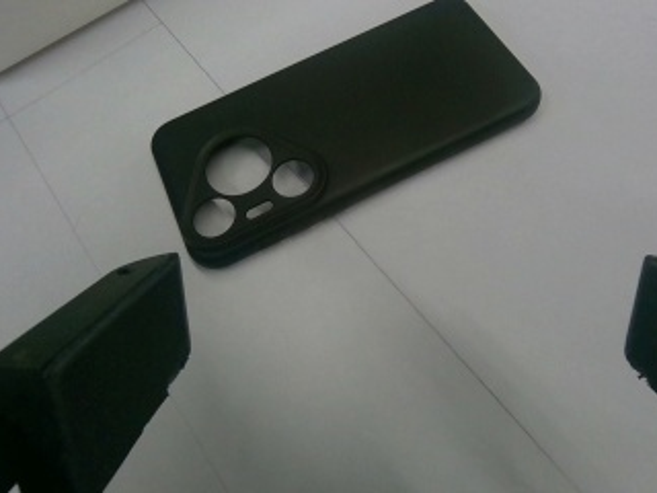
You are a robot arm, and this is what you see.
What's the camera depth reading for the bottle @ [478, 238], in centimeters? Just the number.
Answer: not in view
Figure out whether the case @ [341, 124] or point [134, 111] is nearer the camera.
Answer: case @ [341, 124]
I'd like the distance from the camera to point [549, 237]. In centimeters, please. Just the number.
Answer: 17.1
